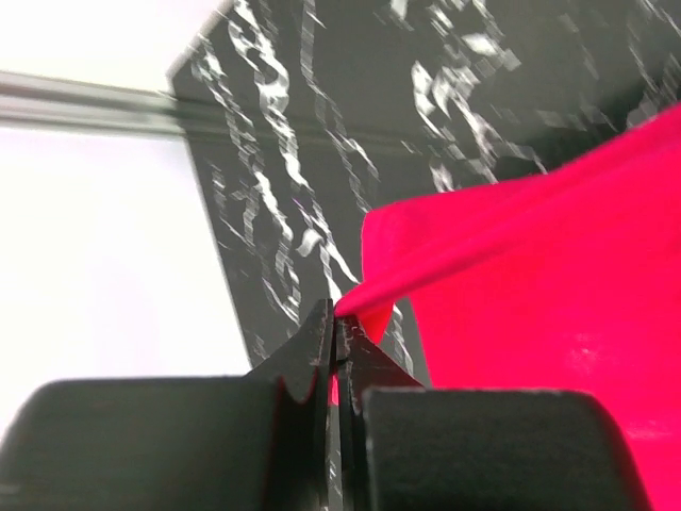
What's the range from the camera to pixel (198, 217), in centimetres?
Somewhere near 36.7 centimetres.
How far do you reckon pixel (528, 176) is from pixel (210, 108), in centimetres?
About 25.5 centimetres apart.
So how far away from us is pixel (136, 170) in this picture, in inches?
It's about 14.5 inches away.
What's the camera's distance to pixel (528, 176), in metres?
Roughly 0.189 metres.
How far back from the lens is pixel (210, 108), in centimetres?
Its depth is about 33.4 centimetres.
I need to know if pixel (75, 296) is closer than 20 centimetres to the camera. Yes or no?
No.
